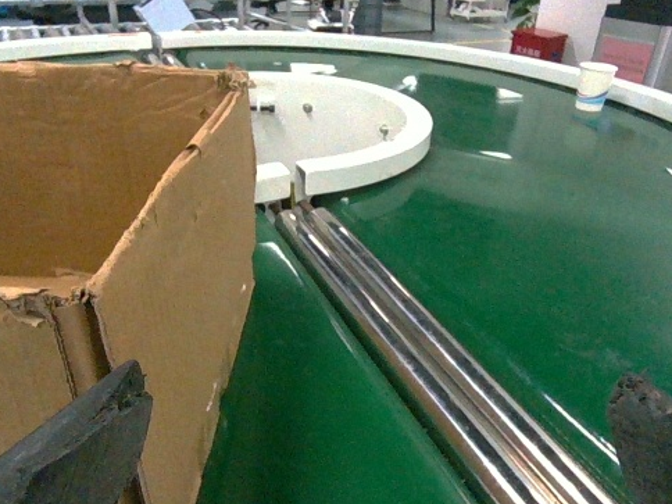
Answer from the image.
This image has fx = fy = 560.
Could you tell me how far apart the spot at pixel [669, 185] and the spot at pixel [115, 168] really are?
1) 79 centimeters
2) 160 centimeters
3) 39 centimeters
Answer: 1
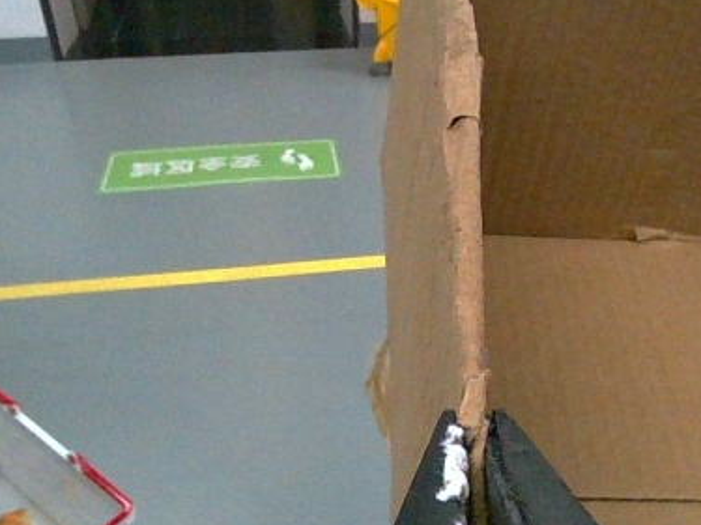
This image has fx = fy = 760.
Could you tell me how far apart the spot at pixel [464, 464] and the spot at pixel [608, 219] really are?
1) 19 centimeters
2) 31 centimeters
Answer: 2
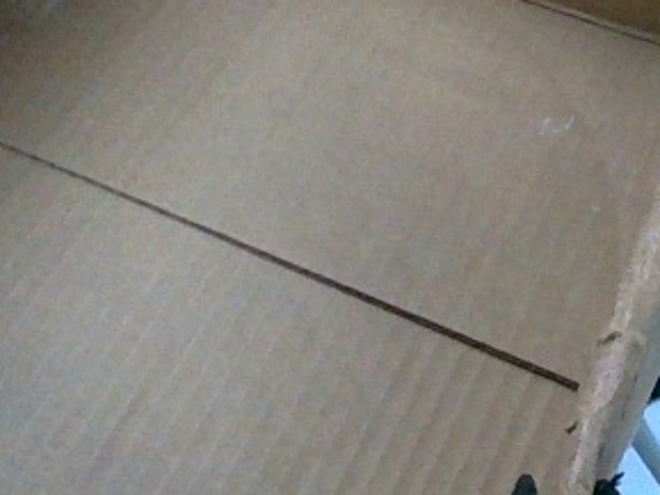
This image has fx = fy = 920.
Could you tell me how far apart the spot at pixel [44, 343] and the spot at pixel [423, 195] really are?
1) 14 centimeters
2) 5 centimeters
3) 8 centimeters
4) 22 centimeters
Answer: 1
